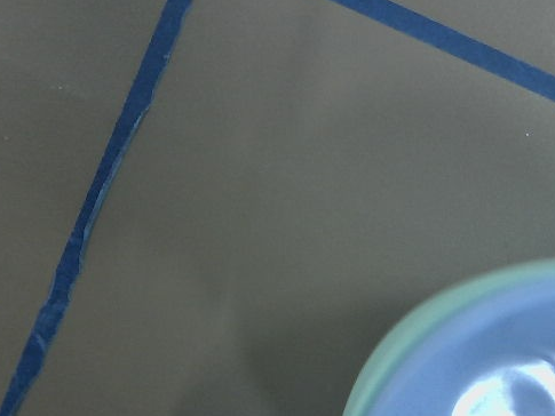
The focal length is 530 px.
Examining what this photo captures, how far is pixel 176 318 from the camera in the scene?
0.726 feet

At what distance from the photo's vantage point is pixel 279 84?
218 mm

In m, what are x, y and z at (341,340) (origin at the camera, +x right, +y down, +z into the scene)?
(0.027, 0.056, 0.225)

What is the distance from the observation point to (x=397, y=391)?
0.667ft

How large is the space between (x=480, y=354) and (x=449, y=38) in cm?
13.0

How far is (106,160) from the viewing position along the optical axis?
217 mm

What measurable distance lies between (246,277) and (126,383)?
0.066 meters

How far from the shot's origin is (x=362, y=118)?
8.67 inches

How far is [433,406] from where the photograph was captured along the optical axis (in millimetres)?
208

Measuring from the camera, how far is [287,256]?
22.2cm

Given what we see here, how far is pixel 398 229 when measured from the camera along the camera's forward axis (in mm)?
223

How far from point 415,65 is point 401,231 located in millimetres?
70

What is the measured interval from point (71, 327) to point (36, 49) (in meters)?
0.112

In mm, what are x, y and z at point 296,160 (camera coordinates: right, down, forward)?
(8, -20, 220)

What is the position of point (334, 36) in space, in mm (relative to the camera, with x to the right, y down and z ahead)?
(24, -71, 218)

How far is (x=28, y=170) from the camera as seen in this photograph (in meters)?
0.216

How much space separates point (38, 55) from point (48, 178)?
49 millimetres

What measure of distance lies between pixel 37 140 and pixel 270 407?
146 millimetres
